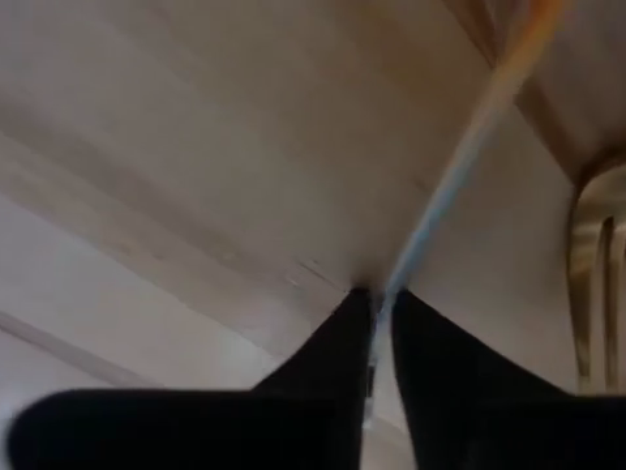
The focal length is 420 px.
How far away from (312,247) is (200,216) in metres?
0.02

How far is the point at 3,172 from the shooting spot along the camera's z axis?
8.8cm

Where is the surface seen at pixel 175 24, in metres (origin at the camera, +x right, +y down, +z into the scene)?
(-0.021, -0.033, 0.067)

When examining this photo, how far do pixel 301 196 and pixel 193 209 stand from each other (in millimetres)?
23

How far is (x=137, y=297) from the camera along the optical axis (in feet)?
0.33

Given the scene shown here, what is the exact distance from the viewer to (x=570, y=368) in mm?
104

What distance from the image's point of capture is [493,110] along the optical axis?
0.07 meters

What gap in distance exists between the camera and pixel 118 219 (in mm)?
92

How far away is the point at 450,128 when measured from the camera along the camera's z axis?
0.07 m

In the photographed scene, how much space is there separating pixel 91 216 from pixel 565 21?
9.4cm

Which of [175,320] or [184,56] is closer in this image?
[184,56]

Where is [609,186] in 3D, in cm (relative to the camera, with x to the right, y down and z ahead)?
(5.4, -0.9, 7.2)

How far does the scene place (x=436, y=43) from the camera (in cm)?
6.4

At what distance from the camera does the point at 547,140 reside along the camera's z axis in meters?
0.07

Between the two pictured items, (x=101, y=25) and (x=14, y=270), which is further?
(x=14, y=270)

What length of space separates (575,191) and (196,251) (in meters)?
0.08
